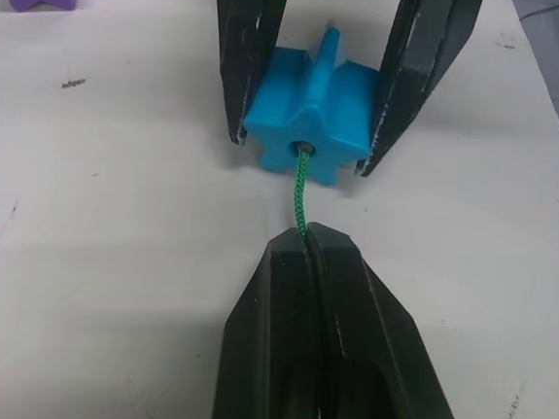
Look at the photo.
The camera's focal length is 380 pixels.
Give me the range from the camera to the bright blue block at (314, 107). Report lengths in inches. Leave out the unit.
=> 3.4
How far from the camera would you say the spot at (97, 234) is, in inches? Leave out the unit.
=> 3.9
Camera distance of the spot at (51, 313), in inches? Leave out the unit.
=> 3.5
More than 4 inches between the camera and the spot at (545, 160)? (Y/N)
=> Y.
